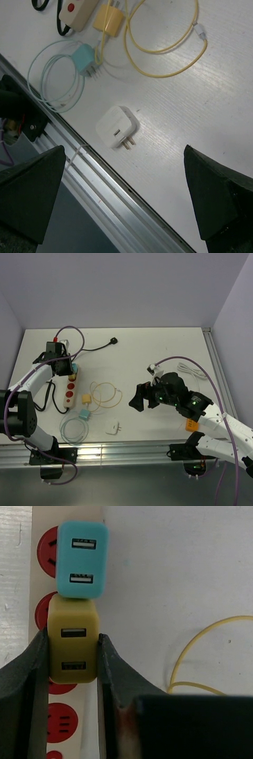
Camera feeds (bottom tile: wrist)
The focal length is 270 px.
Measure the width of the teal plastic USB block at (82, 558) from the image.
1 inch.
